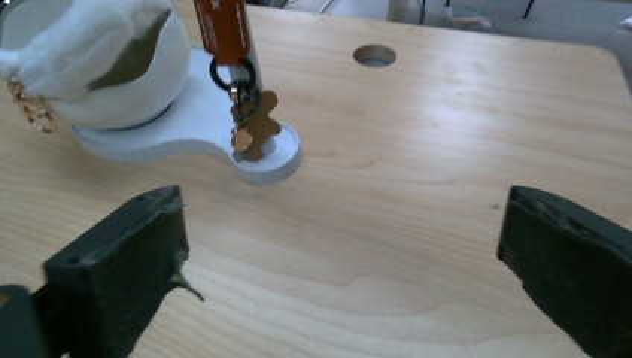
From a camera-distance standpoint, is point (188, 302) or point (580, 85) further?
point (580, 85)

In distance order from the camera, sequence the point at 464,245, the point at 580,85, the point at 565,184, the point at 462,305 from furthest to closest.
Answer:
1. the point at 580,85
2. the point at 565,184
3. the point at 464,245
4. the point at 462,305

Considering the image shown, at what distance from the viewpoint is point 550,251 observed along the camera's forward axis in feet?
0.235

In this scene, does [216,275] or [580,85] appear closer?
[216,275]

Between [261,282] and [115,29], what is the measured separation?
181 mm

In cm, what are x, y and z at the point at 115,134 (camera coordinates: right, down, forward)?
(-17.4, -3.9, 28.2)

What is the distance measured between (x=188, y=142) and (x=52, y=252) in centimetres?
12.4

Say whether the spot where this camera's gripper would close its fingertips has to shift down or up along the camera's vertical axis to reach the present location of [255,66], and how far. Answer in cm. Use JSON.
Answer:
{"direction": "up", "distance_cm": 8.1}

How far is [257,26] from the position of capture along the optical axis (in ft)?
1.400

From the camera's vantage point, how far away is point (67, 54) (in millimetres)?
188

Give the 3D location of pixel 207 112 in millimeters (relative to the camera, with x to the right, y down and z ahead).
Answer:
(-97, -61, 295)

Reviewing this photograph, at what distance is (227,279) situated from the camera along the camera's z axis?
0.209 m

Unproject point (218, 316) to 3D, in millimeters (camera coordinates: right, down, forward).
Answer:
(-58, 83, 194)

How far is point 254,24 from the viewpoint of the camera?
43.1 centimetres

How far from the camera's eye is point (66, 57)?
0.189 metres

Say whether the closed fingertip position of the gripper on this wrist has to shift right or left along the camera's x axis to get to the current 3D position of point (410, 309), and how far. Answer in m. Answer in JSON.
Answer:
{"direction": "right", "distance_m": 0.048}

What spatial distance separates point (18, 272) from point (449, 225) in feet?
0.978

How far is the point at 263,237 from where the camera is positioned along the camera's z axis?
0.228m

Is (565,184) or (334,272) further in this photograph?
(565,184)

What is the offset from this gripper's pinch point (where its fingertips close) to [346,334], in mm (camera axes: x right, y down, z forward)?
(9, 81, 73)

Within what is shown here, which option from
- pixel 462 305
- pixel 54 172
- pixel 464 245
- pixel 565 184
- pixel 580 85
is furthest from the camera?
pixel 580 85

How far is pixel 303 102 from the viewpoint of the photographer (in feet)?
1.056

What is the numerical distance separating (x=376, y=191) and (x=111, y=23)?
0.676 ft

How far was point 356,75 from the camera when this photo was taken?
348 millimetres

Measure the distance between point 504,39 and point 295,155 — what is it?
308mm

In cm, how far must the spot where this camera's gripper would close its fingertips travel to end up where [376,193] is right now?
14.0

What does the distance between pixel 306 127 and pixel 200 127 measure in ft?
0.307
